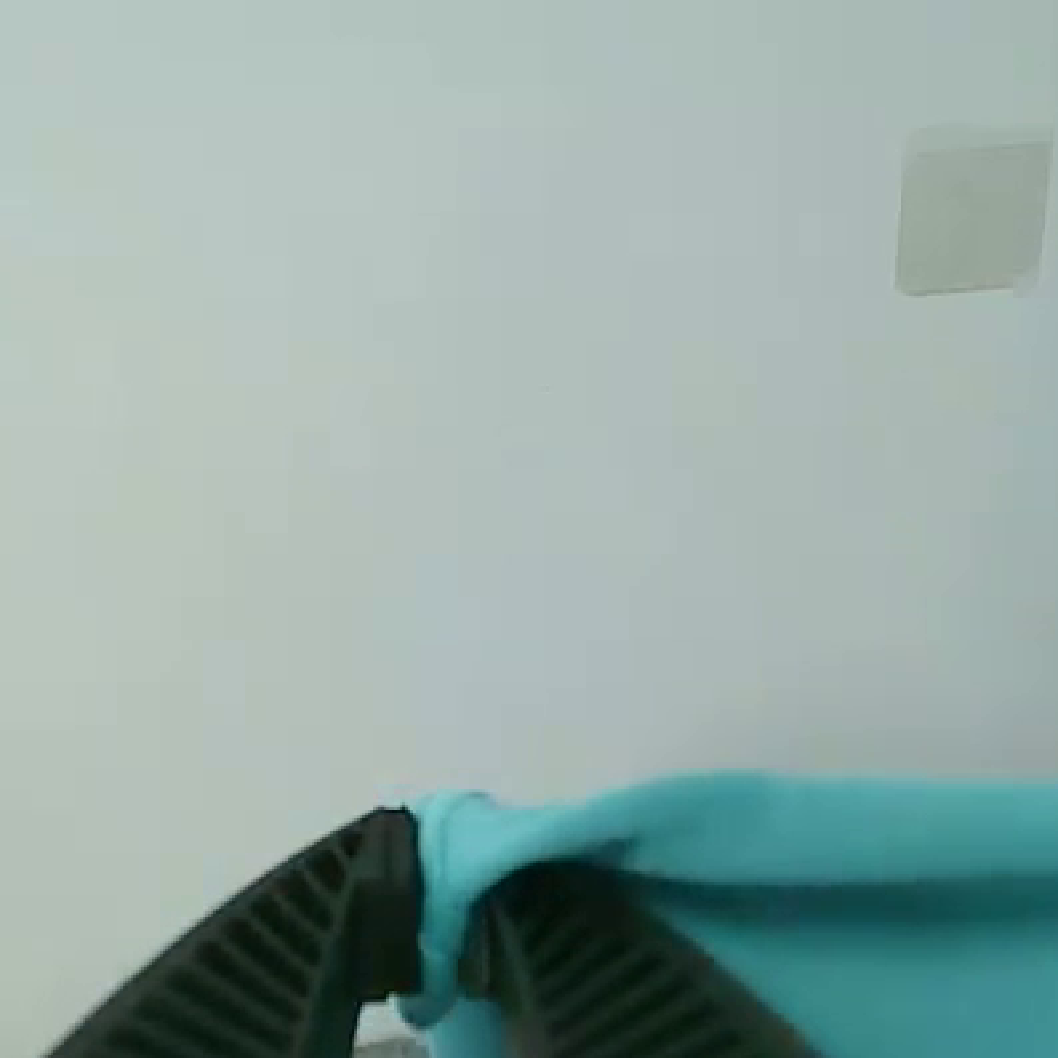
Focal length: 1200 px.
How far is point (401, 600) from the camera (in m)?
0.533
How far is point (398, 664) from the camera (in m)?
0.545
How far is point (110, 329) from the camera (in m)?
0.476
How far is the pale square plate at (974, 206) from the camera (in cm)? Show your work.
True span ≈ 6.1 cm
Edge pixels: (974, 129), (974, 291)
Span in pixels = 291 - 129 = 162 px
Depth = focal length × true span / span in pixels = 1200 × 6.1 / 162 = 45.2 cm
